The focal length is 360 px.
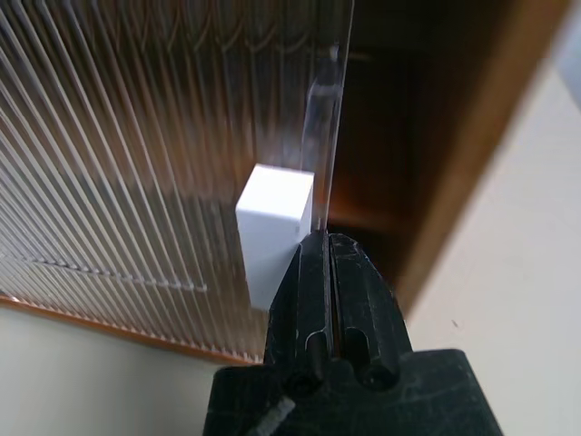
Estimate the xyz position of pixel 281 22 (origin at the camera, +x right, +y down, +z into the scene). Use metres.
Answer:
(-0.001, -0.042, 0.074)

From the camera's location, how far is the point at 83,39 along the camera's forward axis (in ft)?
0.275

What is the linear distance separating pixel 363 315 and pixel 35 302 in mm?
201

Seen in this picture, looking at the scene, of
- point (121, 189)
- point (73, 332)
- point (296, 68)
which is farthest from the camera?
point (73, 332)

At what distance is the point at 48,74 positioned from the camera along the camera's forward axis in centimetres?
9.2

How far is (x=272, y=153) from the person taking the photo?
97 mm

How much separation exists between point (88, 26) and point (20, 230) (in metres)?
0.103

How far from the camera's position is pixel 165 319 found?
17.4cm

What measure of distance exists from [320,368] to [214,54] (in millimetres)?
71

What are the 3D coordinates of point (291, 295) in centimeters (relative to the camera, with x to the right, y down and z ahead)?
(0.1, 1.7, 7.9)

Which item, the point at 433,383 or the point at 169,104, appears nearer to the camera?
the point at 433,383

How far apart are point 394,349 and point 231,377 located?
30 mm

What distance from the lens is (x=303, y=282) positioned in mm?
81

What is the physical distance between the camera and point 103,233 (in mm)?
135

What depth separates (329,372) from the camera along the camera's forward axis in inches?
2.40

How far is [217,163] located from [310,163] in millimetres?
27

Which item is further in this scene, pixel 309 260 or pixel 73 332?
pixel 73 332

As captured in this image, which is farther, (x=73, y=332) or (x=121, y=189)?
(x=73, y=332)

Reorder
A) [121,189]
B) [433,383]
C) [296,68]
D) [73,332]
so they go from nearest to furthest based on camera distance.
[433,383]
[296,68]
[121,189]
[73,332]

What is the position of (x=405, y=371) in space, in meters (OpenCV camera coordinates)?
(0.020, 0.026, 0.060)

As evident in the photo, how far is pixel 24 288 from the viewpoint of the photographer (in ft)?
0.616

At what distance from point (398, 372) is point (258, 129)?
0.065 metres

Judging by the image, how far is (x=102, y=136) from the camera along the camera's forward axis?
0.102 metres
